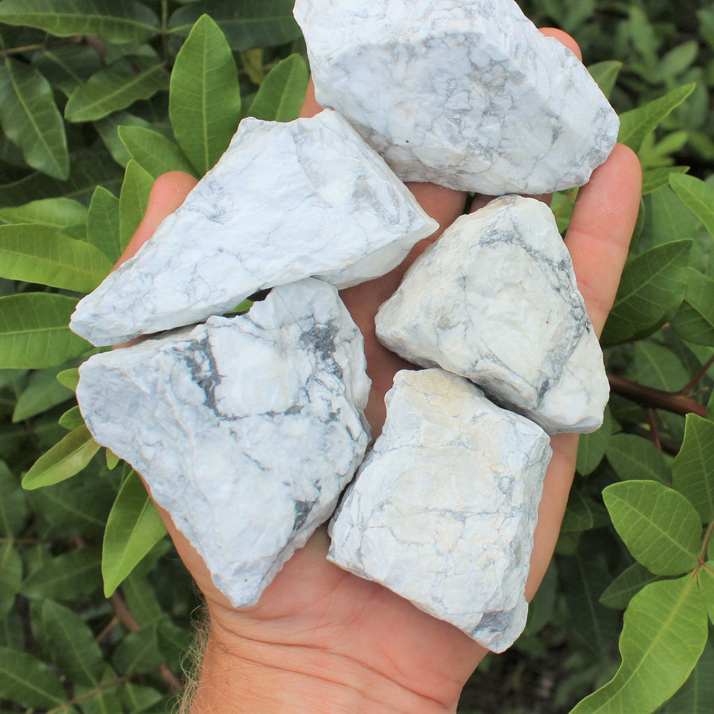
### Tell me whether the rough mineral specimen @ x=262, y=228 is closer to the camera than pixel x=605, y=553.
yes

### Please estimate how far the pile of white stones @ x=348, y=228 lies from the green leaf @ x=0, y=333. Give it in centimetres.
9.4

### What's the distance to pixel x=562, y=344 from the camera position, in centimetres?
28.1

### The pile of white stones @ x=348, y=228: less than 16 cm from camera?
no

